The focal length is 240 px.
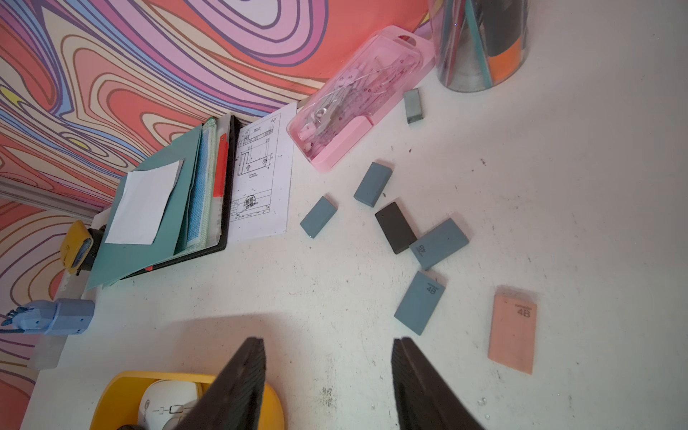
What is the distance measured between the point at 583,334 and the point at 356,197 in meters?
0.213

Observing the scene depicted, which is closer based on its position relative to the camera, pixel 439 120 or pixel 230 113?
pixel 439 120

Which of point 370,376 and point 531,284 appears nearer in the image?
point 531,284

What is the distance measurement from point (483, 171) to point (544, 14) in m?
0.186

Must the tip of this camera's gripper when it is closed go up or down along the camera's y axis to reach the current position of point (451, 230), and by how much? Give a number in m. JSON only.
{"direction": "up", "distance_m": 0.036}

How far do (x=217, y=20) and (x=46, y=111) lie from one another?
1.258 feet

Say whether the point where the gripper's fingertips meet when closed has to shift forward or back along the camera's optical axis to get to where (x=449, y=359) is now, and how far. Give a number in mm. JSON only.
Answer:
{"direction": "forward", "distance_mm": 103}

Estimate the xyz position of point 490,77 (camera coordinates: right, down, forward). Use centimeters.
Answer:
(16.7, -13.5, 25.3)

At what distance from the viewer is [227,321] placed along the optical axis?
32.1cm

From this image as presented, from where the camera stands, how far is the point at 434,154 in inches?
10.45

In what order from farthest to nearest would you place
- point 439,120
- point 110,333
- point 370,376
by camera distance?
point 110,333 > point 439,120 > point 370,376

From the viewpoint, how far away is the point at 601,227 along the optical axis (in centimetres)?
18.3

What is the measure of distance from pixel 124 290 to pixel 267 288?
1.169 ft

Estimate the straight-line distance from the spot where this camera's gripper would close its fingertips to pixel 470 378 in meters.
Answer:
0.157

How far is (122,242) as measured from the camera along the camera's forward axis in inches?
17.83

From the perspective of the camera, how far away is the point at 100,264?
47.3 cm

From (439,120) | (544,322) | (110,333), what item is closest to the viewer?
(544,322)

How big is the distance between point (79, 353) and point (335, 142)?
23.85 inches

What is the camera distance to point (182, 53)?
36.5 cm

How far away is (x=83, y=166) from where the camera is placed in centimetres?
56.2

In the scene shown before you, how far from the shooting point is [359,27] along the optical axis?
1.118ft

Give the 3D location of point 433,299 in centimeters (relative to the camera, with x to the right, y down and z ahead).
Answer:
(8.8, 6.9, 21.1)

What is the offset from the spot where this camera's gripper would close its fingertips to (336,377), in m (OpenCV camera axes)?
(0.003, 0.097, 0.139)

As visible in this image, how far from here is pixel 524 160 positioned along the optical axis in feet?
0.728

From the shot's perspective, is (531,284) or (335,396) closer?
(531,284)

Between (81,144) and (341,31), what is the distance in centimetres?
57.6

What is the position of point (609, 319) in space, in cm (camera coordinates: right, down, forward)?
(19.0, 6.7, 16.5)
